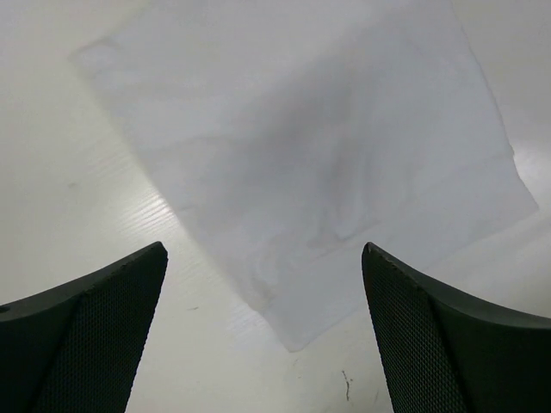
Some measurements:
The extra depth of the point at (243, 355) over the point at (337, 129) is 5 cm.
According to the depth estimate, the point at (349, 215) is 33 cm from the camera.
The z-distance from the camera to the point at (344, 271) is 35 cm.
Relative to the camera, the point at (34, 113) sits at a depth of 30 cm.
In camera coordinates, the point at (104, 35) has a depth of 29 cm.
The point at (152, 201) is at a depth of 32 cm.
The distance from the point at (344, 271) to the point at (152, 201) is 20 cm.
